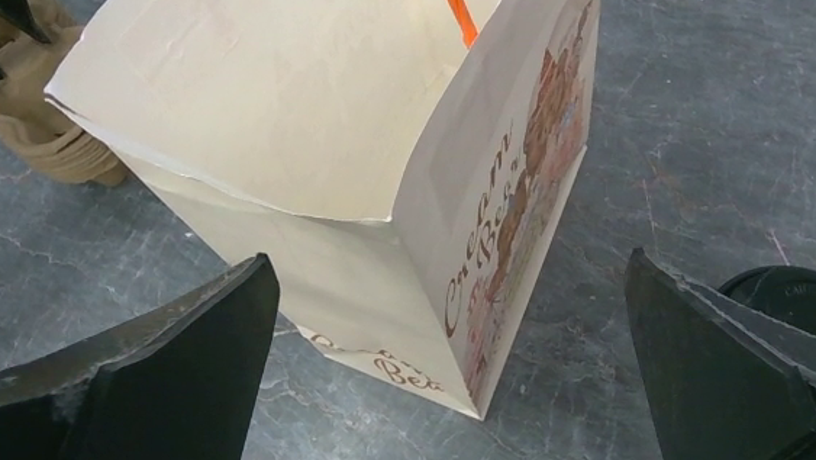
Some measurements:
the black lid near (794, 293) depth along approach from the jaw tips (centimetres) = 6.8
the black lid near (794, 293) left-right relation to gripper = right
